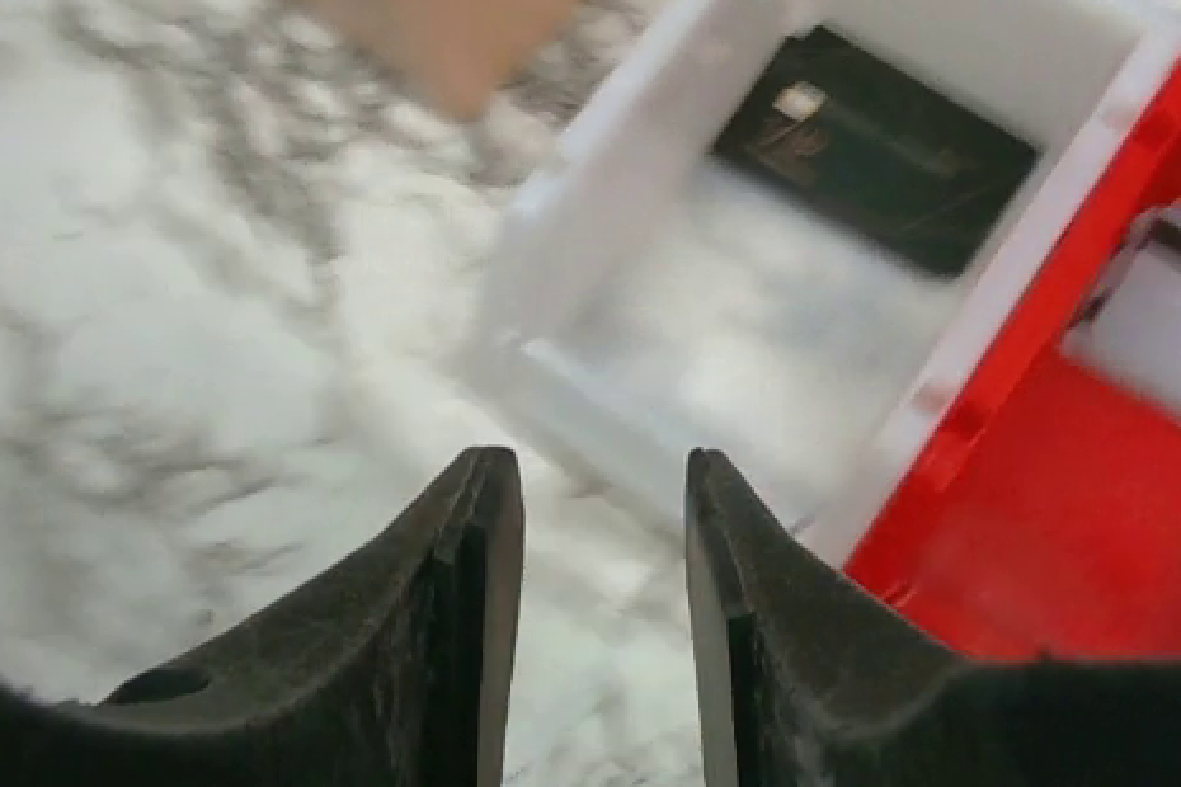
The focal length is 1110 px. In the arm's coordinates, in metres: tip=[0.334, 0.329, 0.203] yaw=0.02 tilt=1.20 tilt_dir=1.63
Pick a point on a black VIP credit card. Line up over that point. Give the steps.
Black VIP credit card: at (844, 133)
Going straight down, the gripper lands at: (687, 595)
Offset right in the picture ≈ 0.053 m
Offset up in the picture ≈ 0.143 m
Picture right, in the arm's axes = (cos(yaw), sin(yaw)) = (cos(0.02), sin(0.02)) = (1.000, 0.020)
Picture up, in the arm's axes = (-sin(yaw), cos(yaw)) = (-0.020, 1.000)
Move = offset right × picture right + offset up × picture up = 0.053 × (1.000, 0.020) + 0.143 × (-0.020, 1.000) = (0.050, 0.144) m
New position = tip + move = (0.334, 0.329) + (0.050, 0.144) = (0.384, 0.473) m
Distance to move = √(0.050² + 0.144²) = 0.152 m
Lined up already (within 0.02 m)? 0.152 ≥ 0.02, so no
